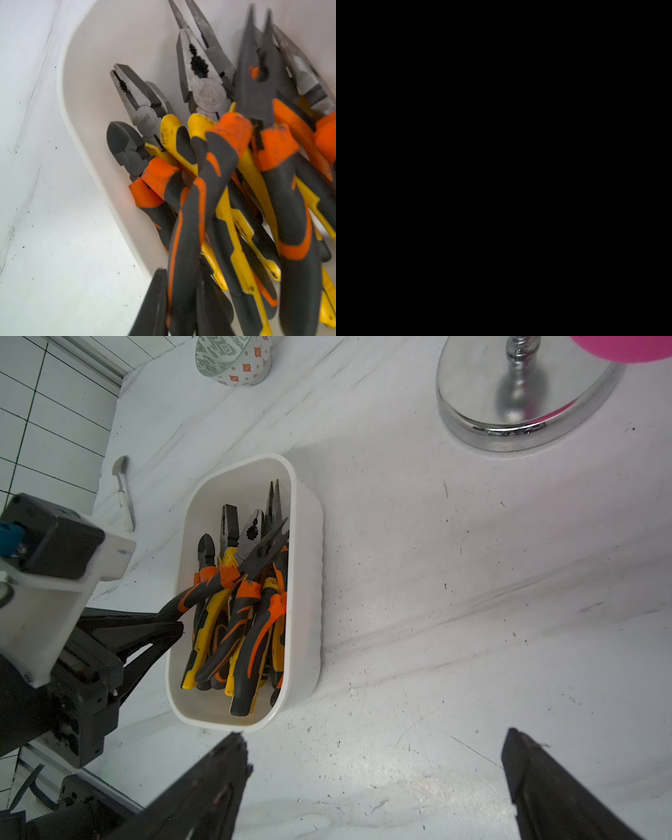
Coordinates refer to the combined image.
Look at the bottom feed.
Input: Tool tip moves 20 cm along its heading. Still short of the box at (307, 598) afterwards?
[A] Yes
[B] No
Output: [B]
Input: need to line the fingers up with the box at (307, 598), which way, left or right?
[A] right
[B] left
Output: [B]
